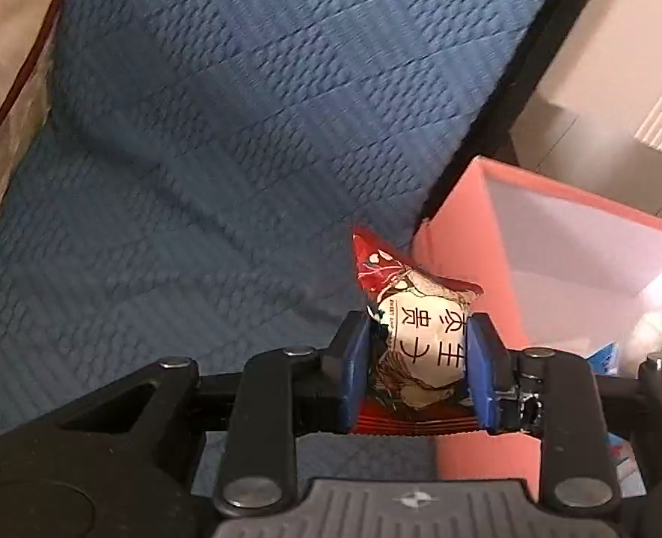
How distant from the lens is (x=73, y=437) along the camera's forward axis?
73 mm

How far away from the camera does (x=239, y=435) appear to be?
7.9cm

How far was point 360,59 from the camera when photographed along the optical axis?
41.8cm

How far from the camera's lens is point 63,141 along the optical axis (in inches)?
17.76

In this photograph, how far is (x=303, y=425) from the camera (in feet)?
0.340

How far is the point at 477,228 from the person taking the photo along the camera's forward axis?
0.426 m

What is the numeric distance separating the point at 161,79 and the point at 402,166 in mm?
221

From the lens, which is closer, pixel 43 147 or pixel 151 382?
pixel 151 382

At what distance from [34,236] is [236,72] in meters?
0.208

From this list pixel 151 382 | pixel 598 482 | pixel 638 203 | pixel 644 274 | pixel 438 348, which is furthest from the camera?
pixel 638 203

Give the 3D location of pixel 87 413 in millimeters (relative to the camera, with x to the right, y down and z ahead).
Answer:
(-40, 24, 84)

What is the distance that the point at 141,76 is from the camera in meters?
0.426

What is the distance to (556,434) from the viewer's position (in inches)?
2.90

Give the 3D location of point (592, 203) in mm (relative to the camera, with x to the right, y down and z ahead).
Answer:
(251, -60, 497)

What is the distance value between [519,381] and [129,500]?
7.3 centimetres

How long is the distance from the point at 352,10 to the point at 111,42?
0.197m

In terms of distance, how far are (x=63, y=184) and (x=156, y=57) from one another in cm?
13.1

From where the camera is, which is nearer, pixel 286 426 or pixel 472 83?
pixel 286 426

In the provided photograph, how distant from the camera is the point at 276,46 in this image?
1.350 feet

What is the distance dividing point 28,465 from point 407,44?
406mm

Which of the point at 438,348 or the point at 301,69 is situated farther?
the point at 301,69

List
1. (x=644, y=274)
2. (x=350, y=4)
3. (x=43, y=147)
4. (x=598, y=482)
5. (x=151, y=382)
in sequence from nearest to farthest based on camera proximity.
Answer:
(x=598, y=482) < (x=151, y=382) < (x=350, y=4) < (x=43, y=147) < (x=644, y=274)

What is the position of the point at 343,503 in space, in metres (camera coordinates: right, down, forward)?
(0.001, 0.028, 0.063)
